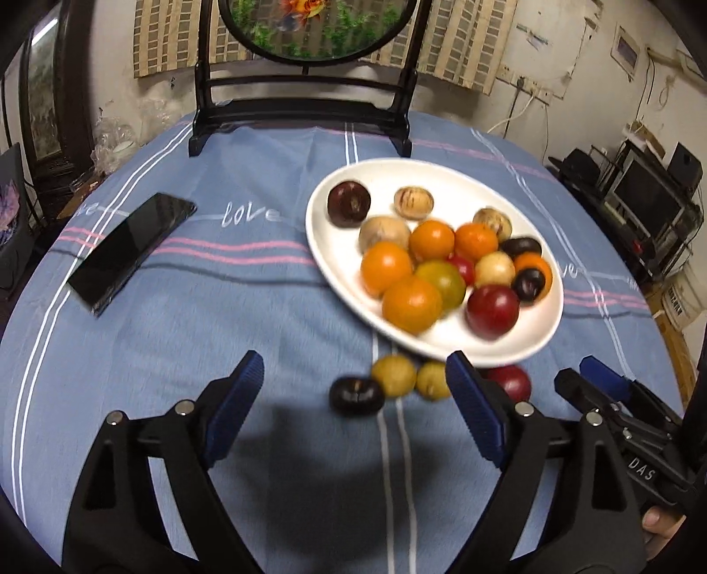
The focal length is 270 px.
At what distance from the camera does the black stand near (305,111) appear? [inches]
Approximately 15.0 in.
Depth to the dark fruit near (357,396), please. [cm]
Approximately 13.7 cm.
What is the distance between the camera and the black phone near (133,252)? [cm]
Approximately 18.9 cm.
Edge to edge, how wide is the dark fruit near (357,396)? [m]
Approximately 0.031 m.
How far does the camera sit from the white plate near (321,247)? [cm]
Approximately 19.4 cm.
